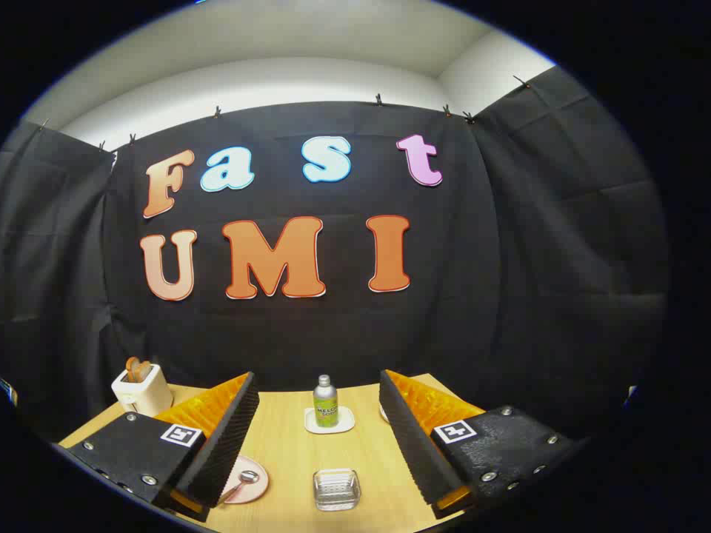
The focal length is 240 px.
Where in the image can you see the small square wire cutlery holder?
(335, 488)

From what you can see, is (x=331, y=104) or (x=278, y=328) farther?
(x=331, y=104)

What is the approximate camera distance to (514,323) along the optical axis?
0.827 m

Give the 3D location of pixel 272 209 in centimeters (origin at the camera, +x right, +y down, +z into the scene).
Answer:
(-28.0, -22.7, 77.9)

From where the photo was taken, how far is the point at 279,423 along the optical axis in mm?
503

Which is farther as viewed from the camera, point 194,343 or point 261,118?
point 261,118

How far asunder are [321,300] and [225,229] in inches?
17.28

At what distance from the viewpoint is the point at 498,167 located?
859 millimetres

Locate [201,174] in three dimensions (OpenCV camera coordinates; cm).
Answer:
(-57.4, -42.4, 73.8)

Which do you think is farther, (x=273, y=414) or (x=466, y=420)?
(x=273, y=414)

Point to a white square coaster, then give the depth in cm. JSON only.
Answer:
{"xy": [342, 426], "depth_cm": 50.3}

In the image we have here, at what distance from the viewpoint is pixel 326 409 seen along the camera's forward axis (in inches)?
18.72

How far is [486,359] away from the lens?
0.907m

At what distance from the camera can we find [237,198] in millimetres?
760

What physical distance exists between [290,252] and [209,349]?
20.42 inches

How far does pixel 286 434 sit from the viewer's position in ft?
1.501

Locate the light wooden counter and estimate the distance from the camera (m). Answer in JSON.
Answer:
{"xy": [290, 444], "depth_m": 0.416}

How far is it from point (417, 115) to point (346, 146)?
43.9 cm

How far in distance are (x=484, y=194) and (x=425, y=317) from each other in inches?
25.52

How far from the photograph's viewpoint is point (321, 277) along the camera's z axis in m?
0.802

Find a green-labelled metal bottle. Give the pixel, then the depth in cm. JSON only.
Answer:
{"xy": [325, 402], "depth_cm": 47.6}

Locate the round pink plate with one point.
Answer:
(250, 481)
